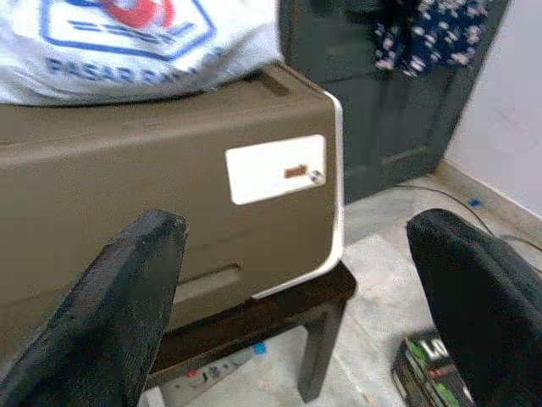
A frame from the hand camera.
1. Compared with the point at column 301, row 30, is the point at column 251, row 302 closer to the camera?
Yes.
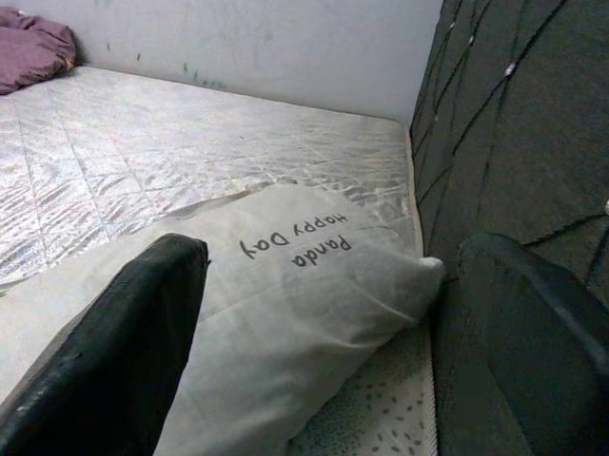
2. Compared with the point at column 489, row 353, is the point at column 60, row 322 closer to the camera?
No.
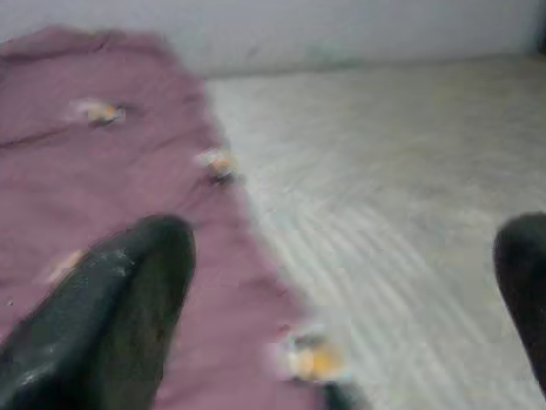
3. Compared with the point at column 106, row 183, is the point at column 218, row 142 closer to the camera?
No.
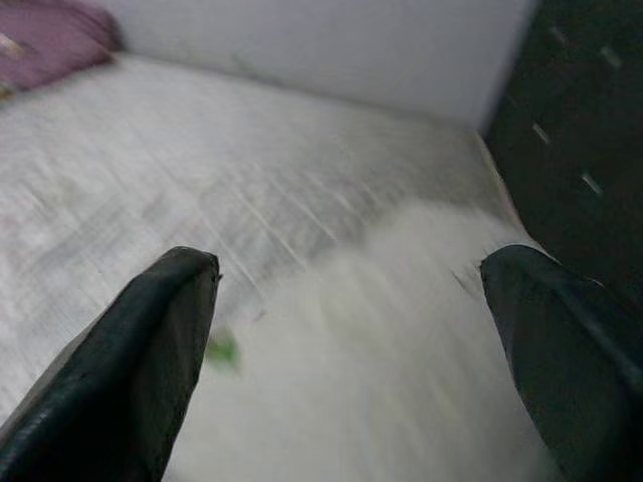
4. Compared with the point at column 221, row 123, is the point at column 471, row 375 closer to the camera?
Yes.
